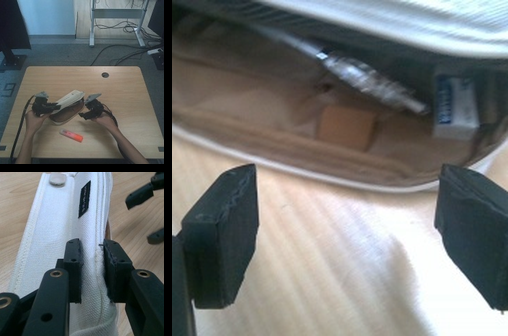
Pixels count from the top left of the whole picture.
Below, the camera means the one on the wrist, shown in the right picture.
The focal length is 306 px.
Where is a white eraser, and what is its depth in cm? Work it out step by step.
Pixel: (452, 105)
Opposite edges: (436, 106), (477, 107)
Apparent span = √((477 − 436)² + (107 − 106)²) = 41 px
Physical span ≈ 1.9 cm
Distance = focal length × physical span / apparent span = 306 × 1.9 / 41 = 14.2 cm
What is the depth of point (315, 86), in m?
0.175
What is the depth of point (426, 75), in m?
0.174
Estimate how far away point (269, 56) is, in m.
0.186
